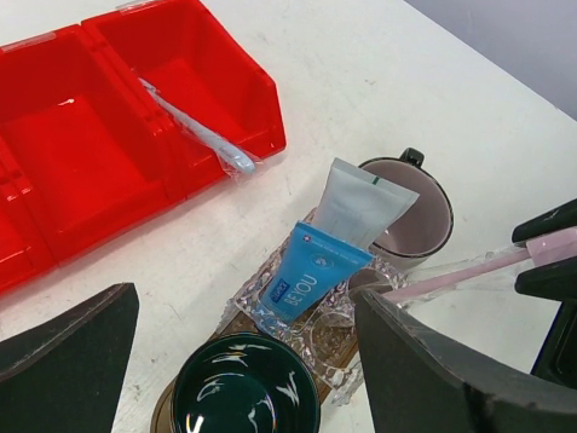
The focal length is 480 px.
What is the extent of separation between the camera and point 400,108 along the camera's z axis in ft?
1.94

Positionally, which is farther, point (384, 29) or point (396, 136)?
point (384, 29)

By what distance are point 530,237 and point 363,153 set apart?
300 millimetres

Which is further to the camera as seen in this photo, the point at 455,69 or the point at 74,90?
the point at 455,69

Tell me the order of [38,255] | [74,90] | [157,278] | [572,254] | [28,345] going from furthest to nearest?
[74,90]
[157,278]
[38,255]
[572,254]
[28,345]

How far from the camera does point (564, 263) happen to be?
0.23m

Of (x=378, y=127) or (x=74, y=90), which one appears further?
(x=378, y=127)

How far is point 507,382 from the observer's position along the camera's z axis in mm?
77

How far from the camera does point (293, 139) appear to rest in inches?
20.57

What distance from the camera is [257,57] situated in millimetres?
571

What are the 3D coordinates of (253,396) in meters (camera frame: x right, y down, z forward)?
(-0.025, 0.128, 0.332)

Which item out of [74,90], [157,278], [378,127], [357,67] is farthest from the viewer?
[357,67]

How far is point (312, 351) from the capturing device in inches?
11.88

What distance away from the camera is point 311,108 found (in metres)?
0.55

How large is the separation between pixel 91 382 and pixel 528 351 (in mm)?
469

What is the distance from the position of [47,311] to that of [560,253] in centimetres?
35.7

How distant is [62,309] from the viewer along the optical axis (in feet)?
1.22

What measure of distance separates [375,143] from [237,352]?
0.33 m

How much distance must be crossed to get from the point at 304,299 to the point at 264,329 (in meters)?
0.03

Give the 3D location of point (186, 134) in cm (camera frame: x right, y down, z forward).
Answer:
(-9.4, -7.5, 43.8)

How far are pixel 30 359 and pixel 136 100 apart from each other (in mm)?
345

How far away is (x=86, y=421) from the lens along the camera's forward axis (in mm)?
104

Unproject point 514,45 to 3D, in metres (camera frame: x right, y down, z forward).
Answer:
(0.316, -0.238, 0.694)
